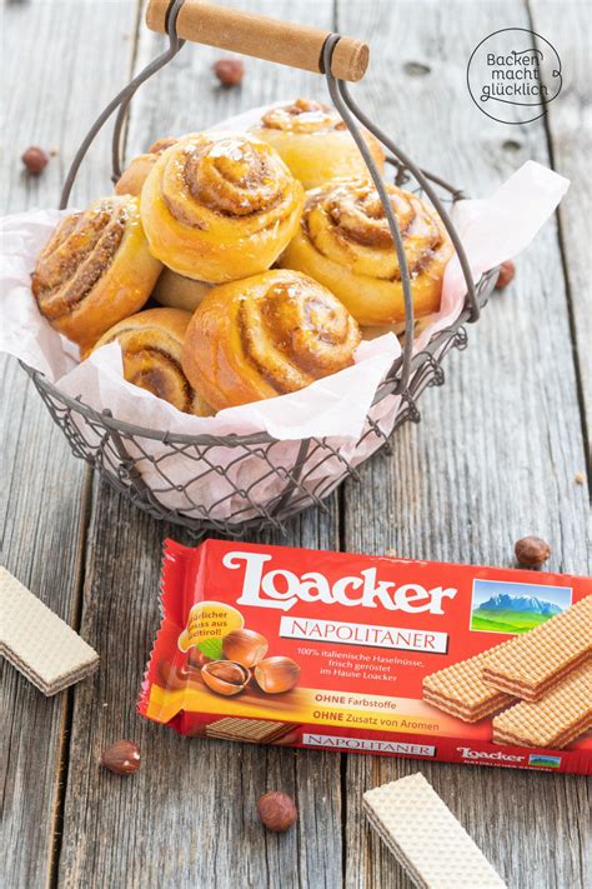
the pastry in basket near x=266, y=338 camera range:
65.8 centimetres
object length the pastry in basket near x=266, y=338:
6.5 centimetres
